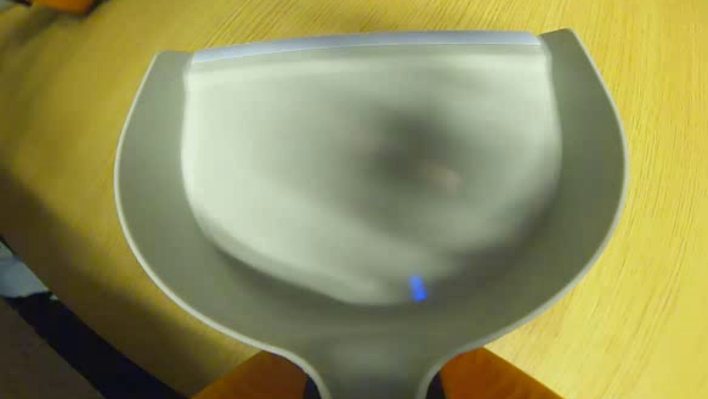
The depth of pixel column 385, row 363 is 11 centimeters.
Measured from the camera, the farther of pixel column 219, row 241 and pixel column 204, row 343 is pixel column 204, row 343.
The distance between the lens and pixel column 515, row 65 is 17 centimeters.
Pixel column 513, row 173 has a depth from the camera of 16 centimeters.
The range from the camera to pixel column 615, row 185 is 12 centimeters.
Pixel column 646, row 155 has a depth from the camera of 22 centimeters.
